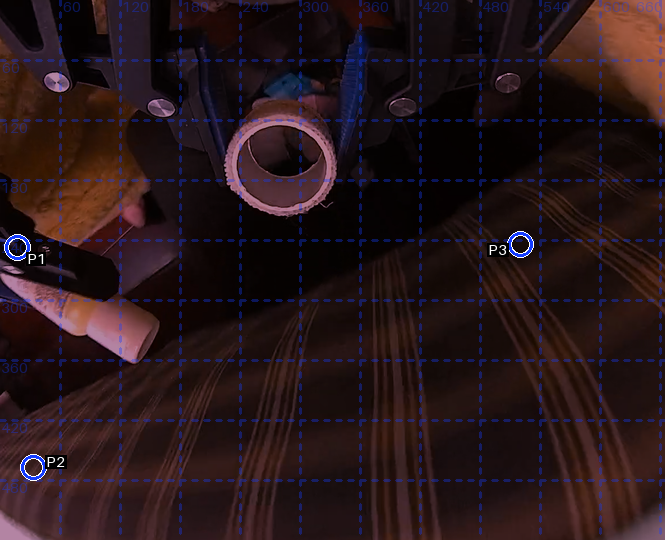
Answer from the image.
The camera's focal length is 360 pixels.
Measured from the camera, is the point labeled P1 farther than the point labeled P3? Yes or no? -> no
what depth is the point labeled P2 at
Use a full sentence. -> The scene depth at the point labeled P2 is 0.143 meters.
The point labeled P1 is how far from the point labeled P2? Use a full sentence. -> The direct distance between the point labeled P2 and the point labeled P1 works out to 0.181 meters.
